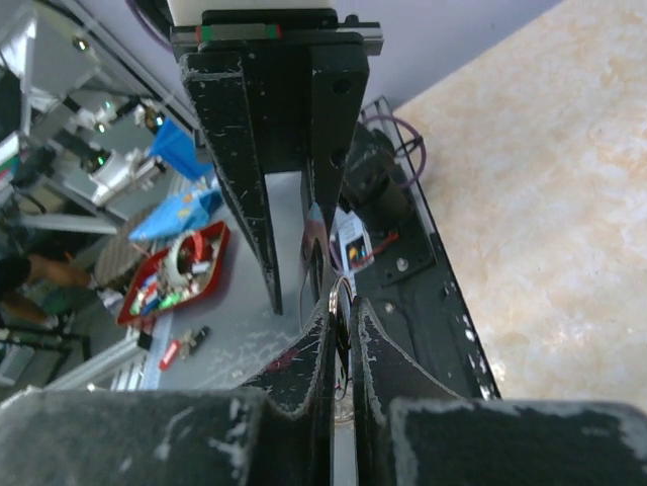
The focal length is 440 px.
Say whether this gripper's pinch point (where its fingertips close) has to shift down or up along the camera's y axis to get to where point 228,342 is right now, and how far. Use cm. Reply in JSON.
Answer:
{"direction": "down", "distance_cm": 11.8}

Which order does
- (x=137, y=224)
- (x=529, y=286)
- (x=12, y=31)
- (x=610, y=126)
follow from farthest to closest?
(x=137, y=224) > (x=12, y=31) > (x=610, y=126) > (x=529, y=286)

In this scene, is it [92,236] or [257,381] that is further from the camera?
[92,236]

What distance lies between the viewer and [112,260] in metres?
1.50

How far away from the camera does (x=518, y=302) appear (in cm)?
39.6

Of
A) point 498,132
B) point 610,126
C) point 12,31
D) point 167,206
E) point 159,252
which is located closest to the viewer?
point 610,126

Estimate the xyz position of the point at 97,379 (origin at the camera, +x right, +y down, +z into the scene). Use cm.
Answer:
(-38.4, 23.2, 77.2)

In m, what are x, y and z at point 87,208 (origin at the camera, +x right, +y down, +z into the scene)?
(-1.407, -0.208, 2.728)

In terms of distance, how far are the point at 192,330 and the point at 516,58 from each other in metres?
0.63

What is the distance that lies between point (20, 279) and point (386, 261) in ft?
9.39

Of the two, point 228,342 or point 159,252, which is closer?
point 228,342

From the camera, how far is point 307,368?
8.6 cm

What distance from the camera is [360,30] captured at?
0.530ft

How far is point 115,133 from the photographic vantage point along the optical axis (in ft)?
4.40

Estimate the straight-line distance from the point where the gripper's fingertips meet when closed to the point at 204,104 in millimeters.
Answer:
89

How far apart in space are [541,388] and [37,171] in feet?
9.77

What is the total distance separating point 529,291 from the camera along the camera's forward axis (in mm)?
396

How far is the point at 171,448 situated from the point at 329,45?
0.15 meters

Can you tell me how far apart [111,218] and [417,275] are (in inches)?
106.37

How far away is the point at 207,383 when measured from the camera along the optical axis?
601mm

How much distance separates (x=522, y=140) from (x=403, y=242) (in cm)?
18.9

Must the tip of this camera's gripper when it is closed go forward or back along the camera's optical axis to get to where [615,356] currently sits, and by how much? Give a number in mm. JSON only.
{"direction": "forward", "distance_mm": 171}

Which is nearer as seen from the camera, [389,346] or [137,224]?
[389,346]

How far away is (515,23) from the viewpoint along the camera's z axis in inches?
27.07

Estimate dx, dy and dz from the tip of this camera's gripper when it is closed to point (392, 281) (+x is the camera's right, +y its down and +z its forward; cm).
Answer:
(7.2, 2.3, 35.0)

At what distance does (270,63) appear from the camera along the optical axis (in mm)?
165

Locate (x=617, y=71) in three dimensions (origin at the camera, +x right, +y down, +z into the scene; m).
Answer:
(0.342, -0.200, 0.479)
